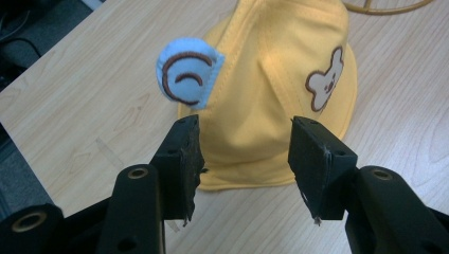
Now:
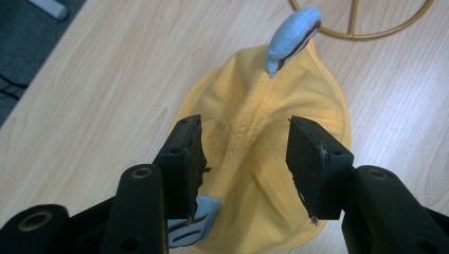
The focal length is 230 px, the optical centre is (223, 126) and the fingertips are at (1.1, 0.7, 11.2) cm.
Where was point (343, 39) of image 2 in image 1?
[359, 13]
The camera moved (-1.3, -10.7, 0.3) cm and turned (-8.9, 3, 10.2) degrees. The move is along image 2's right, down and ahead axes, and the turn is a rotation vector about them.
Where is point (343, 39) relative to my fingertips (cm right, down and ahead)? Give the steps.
Match in image 1: (359, 13)
Lens distortion: small
Without the rotation = (359, 13) rotated by (8.9, -3, -10.2) degrees = (329, -55)
Parallax in y = -55 - 39 = -94 px
Pixels from centre = -55 - 126 = -181 px
Depth = (focal length · move down - pixels from centre · move ahead) / parallax = (230 · (-10.7) - (-181) · 0.3) / (-94) = (-2461 - (-54.3)) / (-94) = -2406.7 / (-94) = 25.6 cm
Right of the camera ≈ 13.5 cm
Down from the camera ≈ -9.8 cm
Offset = (right, down, depth) - fingertips = (13.5, -9.8, 25.6) - (1.1, 0.7, 11.2) = (12.4, -10.5, 14.4) cm
Between the fingers? no
